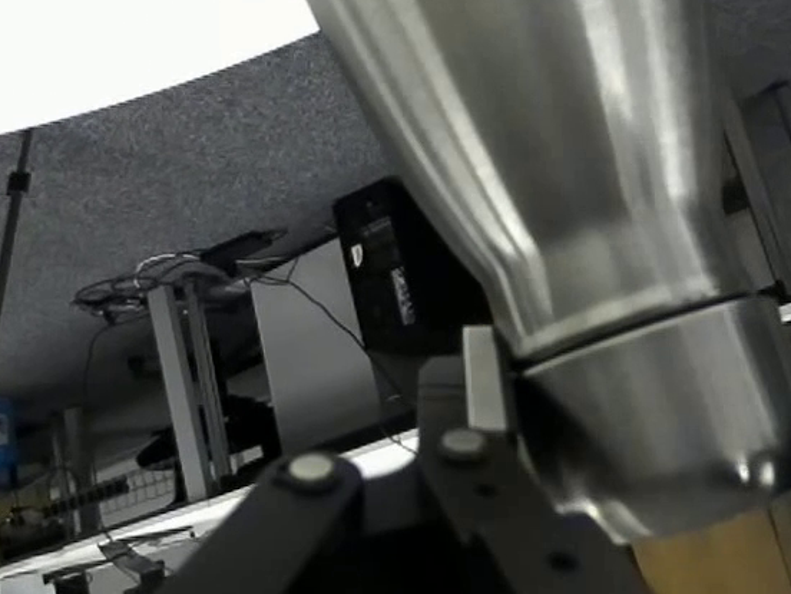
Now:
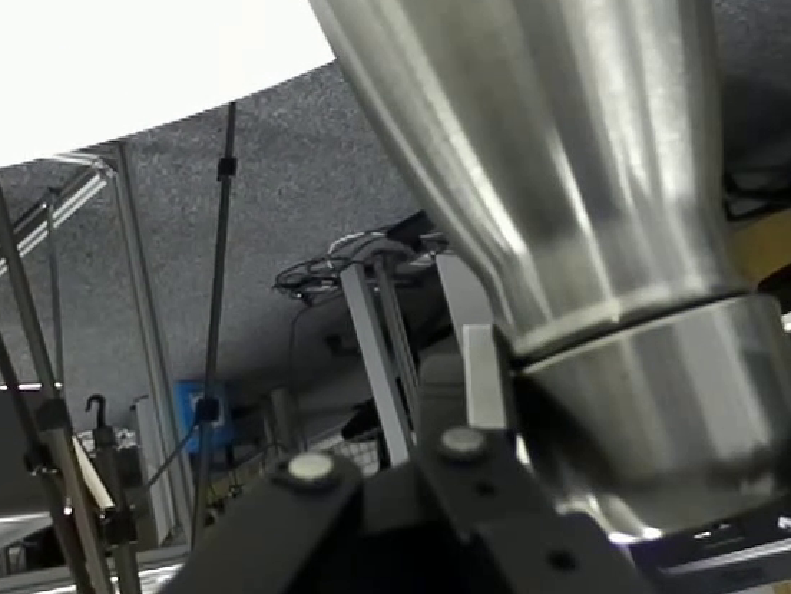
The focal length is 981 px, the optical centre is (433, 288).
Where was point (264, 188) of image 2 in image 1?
[68, 200]
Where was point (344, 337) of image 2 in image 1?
[147, 359]
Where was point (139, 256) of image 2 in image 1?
out of view
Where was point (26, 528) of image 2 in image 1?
out of view
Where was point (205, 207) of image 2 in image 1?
out of view
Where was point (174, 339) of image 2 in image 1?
out of view
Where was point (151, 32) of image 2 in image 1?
out of view
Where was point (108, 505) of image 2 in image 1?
out of view
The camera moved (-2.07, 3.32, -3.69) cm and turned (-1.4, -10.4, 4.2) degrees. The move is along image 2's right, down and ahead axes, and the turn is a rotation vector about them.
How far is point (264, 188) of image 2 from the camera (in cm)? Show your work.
Same point in image 1: (68, 200)
Lens distortion: small
With the camera's turn undone = (68, 200) rotated by (1.4, 10.4, -4.2) degrees = (253, 200)
Parallax in y = 200 - 188 = 12 px
Pixels from centre = 200 - 288 = -88 px
Depth = (focal length × move down - pixels from centre × move ahead) / parallax = (981 × 3.32 - (-88) × (-3.69)) / 12 = (3256.92 - 324.72) / 12 = 2932.2 / 12 = 244.3 cm
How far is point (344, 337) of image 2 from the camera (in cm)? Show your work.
Same point in image 1: (147, 359)
Lens distortion: small
With the camera's turn undone = (147, 359) rotated by (1.4, 10.4, -4.2) degrees = (337, 346)
Parallax in y = 346 - 337 = 9 px, too small to triangulate
Depth by eye ≈ 395.3 cm
